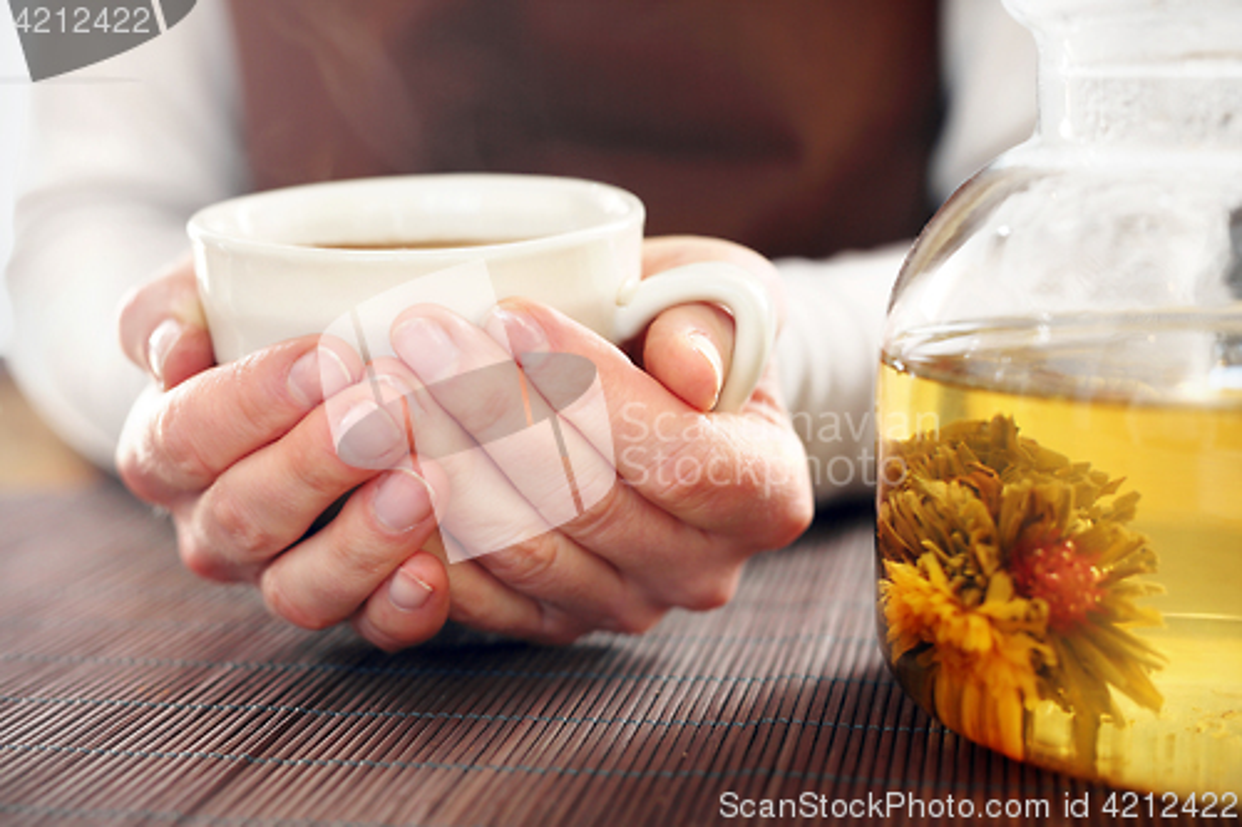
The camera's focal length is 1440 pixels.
Input: How much is the width of the cup handle seen at x=711, y=291? Round it.
Output: 3 cm, roughly.
Input: Which one's further back, the cup handle seen at x=711, y=291 or the yellow tea flower seen at x=1012, y=582?
Output: the cup handle
Input: How wide should I open the fingers to get around the yellow tea flower seen at x=1012, y=582? Round it.
Output: About 6 cm across.
Input: how far is it the cup handle seen at x=711, y=291 to the yellow tea flower seen at x=1012, y=582
Round it.
Output: Straight line: 9 cm.
